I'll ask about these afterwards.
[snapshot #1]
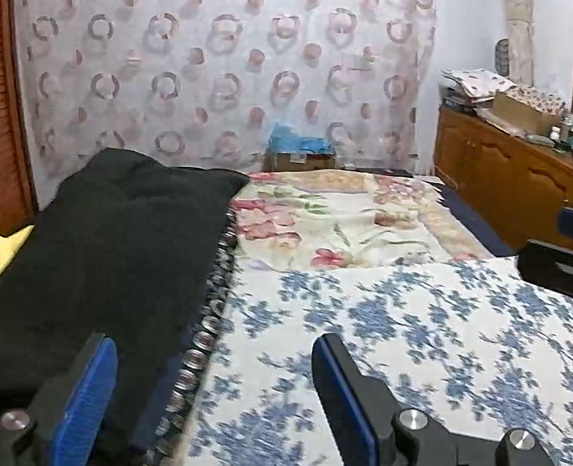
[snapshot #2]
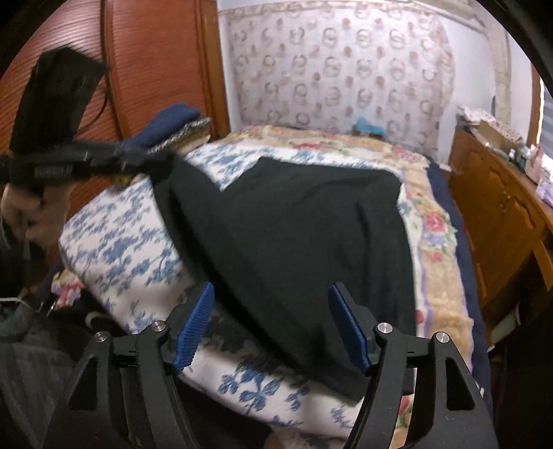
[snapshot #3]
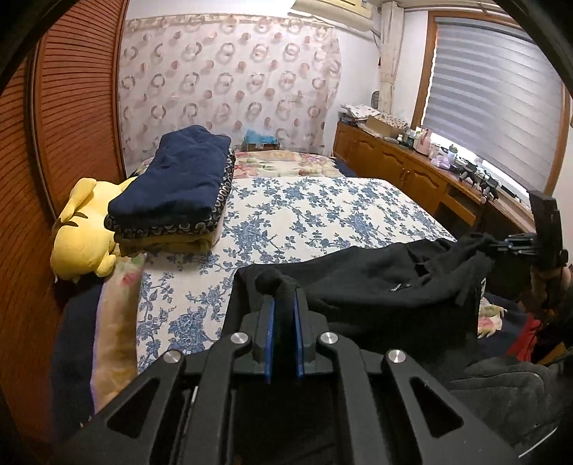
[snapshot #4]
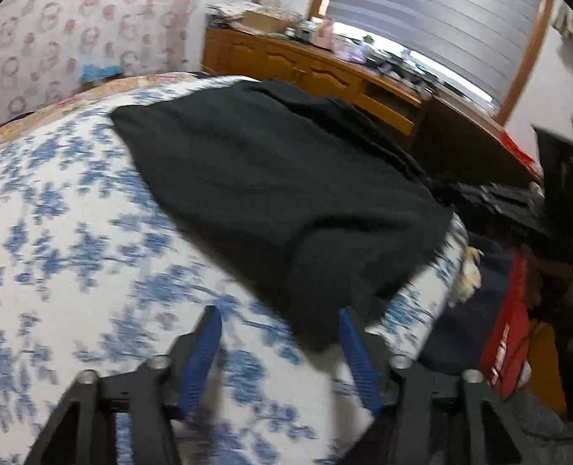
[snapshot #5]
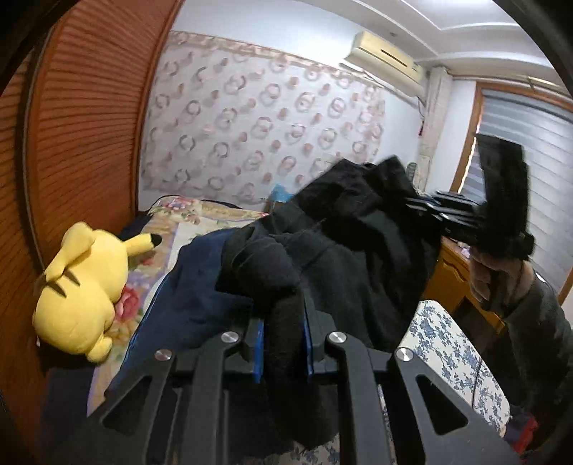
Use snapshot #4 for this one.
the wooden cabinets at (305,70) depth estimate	1.24 m.
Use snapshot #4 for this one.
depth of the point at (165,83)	1.04 m.
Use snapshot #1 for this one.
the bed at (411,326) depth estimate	0.38 m.
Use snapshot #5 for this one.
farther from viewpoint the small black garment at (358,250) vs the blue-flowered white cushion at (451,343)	The blue-flowered white cushion.
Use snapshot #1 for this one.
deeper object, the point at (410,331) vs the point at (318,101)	The point at (318,101).
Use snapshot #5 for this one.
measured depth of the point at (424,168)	1.81 m.
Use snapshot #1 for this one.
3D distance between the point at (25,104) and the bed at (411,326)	2.12 m.
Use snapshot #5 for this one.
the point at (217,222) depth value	1.16 m.
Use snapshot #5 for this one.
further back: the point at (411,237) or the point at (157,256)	The point at (157,256).
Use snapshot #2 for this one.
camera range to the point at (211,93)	1.24 m.
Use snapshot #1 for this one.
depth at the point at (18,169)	0.99 m.
